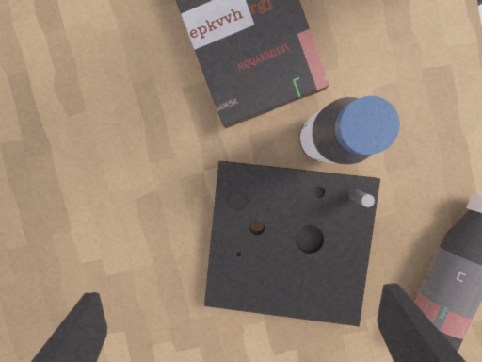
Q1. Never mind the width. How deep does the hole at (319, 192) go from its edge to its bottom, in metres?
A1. 0.005 m

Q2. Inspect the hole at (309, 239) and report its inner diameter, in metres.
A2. 0.026 m

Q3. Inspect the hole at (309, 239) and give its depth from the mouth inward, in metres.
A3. 0.010 m

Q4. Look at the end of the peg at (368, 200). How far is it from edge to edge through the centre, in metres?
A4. 0.009 m

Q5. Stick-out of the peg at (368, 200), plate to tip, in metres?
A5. 0.039 m

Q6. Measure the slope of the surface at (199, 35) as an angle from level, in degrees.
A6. 0°

